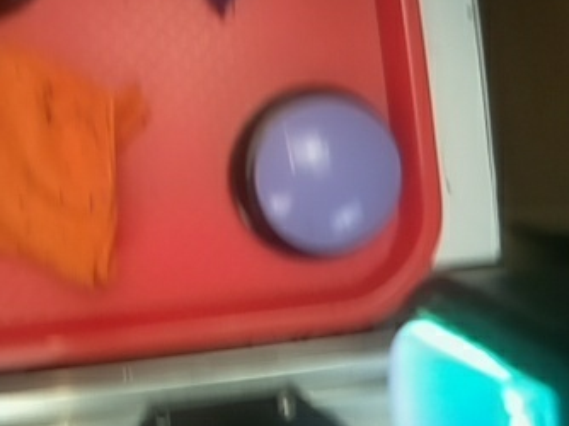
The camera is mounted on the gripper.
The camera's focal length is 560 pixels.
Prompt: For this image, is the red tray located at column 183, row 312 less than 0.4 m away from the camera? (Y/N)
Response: Y

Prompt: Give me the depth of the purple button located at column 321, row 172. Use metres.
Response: 0.268

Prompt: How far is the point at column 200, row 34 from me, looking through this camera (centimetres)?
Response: 27.8

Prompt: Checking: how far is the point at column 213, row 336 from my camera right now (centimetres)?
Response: 28.3

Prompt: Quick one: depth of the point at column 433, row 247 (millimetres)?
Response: 304

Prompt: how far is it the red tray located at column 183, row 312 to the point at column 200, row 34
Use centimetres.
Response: 14.1

